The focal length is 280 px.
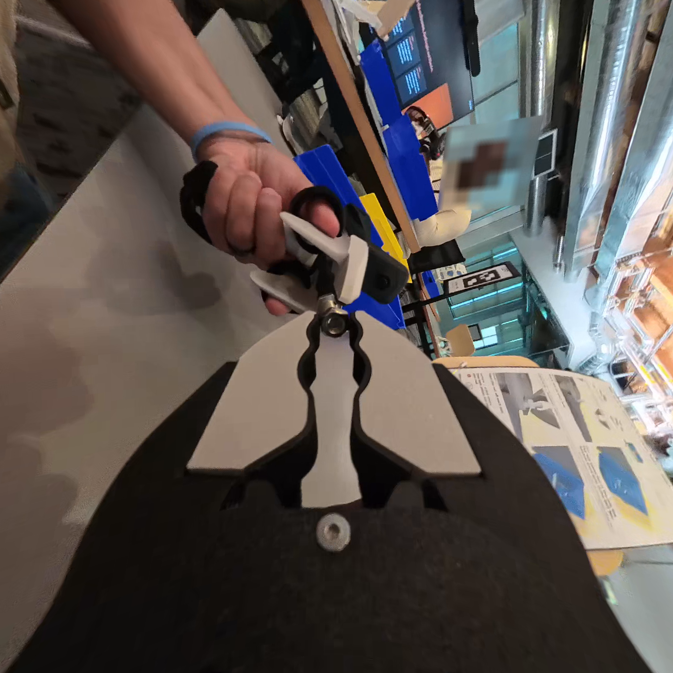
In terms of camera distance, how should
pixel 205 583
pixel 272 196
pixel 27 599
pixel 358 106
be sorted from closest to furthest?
1. pixel 205 583
2. pixel 27 599
3. pixel 272 196
4. pixel 358 106

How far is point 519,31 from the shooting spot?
3587mm

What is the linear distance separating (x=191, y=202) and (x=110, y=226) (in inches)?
2.48

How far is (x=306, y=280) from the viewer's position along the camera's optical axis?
21.1 centimetres

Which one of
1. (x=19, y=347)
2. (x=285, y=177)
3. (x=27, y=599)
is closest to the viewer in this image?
(x=27, y=599)

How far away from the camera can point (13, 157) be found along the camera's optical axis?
21.9 cm

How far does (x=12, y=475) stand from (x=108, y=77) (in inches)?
29.37

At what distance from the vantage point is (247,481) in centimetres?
6.2

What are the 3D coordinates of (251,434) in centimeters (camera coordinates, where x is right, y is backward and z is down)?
(-2.1, -7.1, 2.4)

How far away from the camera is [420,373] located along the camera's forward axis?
91 mm

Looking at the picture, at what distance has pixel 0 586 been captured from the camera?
0.120m

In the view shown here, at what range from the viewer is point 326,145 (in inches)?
17.87

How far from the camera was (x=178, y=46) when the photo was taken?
0.760 ft

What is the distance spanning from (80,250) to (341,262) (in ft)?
0.563

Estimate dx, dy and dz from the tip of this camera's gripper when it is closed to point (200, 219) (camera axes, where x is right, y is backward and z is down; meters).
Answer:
(-0.101, -0.068, -0.078)

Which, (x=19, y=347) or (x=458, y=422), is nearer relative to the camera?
(x=458, y=422)

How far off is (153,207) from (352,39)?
189.3cm

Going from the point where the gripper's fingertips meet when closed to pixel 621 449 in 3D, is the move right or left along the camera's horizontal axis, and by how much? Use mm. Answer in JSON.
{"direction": "right", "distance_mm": 502}

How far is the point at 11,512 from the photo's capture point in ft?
0.420

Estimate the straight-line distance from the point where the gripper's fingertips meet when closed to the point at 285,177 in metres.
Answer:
0.150

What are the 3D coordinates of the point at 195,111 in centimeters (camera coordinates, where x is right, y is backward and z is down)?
(-11.9, -23.8, -18.9)

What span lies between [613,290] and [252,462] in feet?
17.674

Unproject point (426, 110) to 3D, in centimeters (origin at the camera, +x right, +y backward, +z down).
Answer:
(107.1, -336.2, -268.6)

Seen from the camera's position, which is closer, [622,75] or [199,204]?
[199,204]

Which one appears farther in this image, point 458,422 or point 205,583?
point 458,422

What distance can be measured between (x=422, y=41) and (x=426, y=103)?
53.9cm

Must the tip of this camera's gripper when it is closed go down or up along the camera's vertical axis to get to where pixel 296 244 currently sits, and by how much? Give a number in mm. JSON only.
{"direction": "up", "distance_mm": 61}
